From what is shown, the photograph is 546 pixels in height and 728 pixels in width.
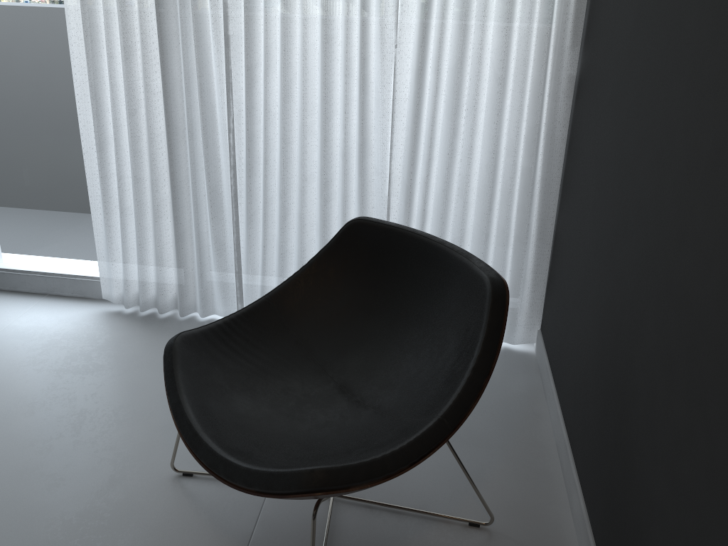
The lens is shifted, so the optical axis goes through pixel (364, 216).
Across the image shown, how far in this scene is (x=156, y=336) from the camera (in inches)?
99.9

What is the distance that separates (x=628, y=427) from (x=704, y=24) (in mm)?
836

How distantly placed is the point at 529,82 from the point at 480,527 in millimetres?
1429

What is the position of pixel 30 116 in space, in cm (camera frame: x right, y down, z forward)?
(-138, -41, 260)

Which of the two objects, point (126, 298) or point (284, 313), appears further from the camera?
point (126, 298)

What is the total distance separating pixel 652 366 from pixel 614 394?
0.26 metres

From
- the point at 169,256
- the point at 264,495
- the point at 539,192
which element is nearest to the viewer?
the point at 264,495

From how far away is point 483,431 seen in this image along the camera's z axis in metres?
2.06

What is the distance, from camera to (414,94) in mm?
2222

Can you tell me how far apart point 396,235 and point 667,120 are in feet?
2.74

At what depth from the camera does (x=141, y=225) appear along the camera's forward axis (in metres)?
2.55

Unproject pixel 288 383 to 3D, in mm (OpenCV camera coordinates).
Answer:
(-213, 470, 1770)

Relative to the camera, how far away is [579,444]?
1.76 meters

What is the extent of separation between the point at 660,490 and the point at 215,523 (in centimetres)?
112

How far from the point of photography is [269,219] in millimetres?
2488

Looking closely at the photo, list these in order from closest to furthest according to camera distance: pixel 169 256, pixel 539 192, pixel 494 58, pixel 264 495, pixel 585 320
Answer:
pixel 264 495 → pixel 585 320 → pixel 494 58 → pixel 539 192 → pixel 169 256

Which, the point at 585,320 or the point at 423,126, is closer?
the point at 585,320

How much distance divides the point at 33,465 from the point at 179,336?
0.66m

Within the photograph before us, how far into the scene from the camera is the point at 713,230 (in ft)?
3.34

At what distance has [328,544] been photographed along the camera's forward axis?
1629mm

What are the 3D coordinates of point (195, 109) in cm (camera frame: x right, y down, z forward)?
(-64, -41, 238)

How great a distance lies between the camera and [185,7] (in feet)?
7.36
